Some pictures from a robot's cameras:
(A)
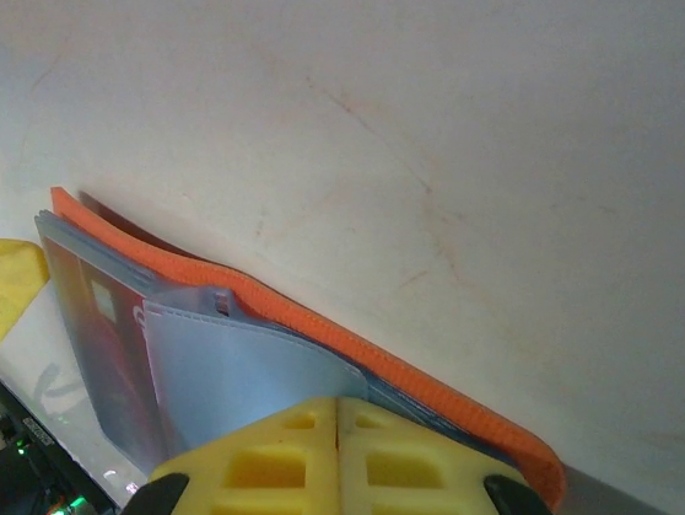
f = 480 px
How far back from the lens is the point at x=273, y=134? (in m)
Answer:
Around 0.083 m.
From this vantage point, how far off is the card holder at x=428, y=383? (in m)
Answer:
Approximately 0.082 m.
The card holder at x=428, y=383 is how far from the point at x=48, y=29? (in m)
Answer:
Roughly 0.124 m in a straight line.
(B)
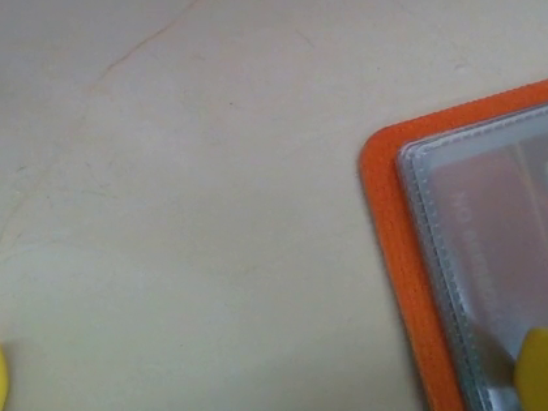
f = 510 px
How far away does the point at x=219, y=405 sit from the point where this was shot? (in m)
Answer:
The camera is 0.101 m from the point at x=219, y=405.
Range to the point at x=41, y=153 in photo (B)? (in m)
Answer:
I'd say 0.096 m.
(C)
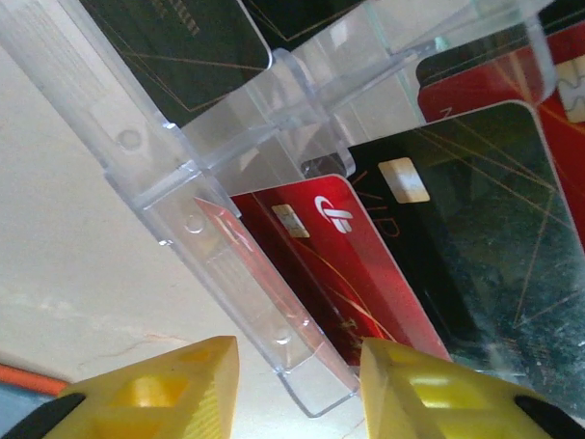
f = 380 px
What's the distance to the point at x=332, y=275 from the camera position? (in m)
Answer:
Estimated at 0.102 m.
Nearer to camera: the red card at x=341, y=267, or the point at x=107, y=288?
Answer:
The red card at x=341, y=267 is closest.
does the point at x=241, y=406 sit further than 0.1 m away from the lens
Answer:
Yes
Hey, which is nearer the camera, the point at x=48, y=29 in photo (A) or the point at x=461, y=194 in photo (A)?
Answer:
The point at x=461, y=194 in photo (A) is closest.
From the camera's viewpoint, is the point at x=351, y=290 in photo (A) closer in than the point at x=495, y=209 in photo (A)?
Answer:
No
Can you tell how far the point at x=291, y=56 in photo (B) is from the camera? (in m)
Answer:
Roughly 0.099 m.
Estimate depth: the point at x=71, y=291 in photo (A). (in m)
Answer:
0.139 m, roughly.
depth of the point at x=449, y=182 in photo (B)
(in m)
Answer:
The point at x=449, y=182 in photo (B) sits about 0.102 m away.
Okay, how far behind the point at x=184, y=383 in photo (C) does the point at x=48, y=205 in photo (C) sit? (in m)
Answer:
About 0.060 m further away.
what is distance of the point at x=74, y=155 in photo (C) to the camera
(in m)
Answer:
Depth: 0.128 m.
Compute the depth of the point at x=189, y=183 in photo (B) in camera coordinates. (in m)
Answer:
It's 0.098 m away.
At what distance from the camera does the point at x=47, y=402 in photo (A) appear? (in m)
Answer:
About 0.321 m from the camera.
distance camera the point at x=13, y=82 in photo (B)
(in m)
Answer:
Roughly 0.095 m from the viewpoint.
